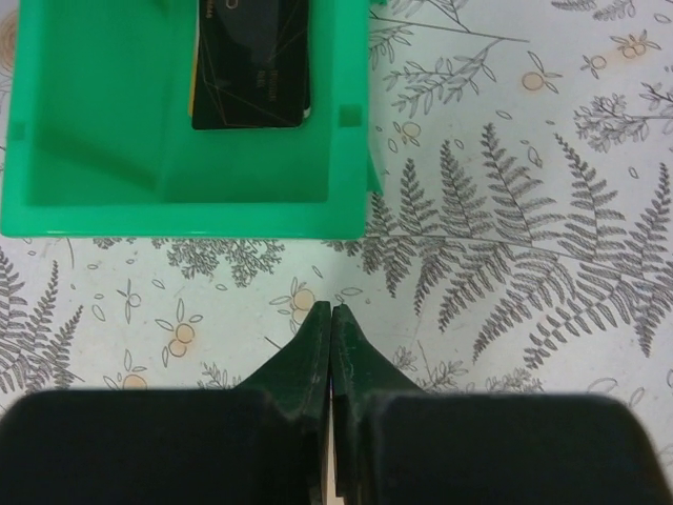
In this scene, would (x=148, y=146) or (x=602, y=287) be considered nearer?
(x=602, y=287)

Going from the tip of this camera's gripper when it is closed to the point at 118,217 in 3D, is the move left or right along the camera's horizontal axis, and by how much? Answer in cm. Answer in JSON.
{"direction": "left", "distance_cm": 6.8}

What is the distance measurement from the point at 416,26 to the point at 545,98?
0.218ft

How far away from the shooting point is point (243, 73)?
0.697 feet

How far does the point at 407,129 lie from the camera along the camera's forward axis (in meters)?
0.207

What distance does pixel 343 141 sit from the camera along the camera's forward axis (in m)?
0.134

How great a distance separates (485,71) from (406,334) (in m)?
0.122

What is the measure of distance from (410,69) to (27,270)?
218 mm

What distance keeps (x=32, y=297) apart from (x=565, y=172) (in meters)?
0.265

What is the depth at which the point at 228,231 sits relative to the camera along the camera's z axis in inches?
5.47

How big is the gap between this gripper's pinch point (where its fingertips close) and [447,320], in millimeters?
69

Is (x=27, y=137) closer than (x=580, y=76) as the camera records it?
Yes

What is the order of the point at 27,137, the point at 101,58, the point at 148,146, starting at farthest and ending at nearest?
the point at 148,146 → the point at 101,58 → the point at 27,137

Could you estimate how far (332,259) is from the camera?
0.681ft

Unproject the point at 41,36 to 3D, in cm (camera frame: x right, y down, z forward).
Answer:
(-9.9, -7.3, 15.2)

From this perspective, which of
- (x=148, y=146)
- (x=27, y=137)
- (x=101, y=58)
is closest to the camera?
(x=27, y=137)

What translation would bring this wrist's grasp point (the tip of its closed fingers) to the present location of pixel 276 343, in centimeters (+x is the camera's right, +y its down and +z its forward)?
(-2.6, 2.2, 6.0)

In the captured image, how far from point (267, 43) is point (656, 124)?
0.173m

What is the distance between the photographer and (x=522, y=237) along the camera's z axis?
0.194m

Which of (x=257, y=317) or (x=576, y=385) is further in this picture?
(x=257, y=317)

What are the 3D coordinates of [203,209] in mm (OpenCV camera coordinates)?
(-41, -13, 140)

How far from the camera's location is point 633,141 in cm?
19.0

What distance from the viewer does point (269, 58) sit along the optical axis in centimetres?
21.1

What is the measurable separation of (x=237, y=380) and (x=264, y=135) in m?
0.115

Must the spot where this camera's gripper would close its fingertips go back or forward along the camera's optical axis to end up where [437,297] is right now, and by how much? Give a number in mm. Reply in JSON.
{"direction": "forward", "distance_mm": 49}

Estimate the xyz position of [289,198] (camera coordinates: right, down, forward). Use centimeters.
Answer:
(-2.1, -2.5, 20.9)

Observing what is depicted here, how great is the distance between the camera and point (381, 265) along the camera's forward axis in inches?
8.01
